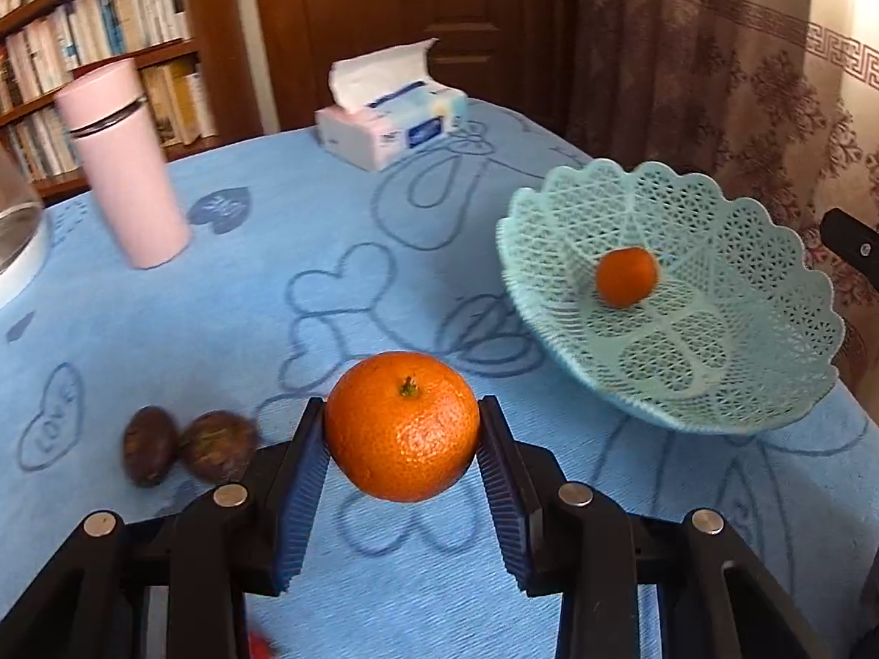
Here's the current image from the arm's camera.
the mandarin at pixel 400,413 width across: 3.7 cm
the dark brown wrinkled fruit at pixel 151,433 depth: 18.7 cm
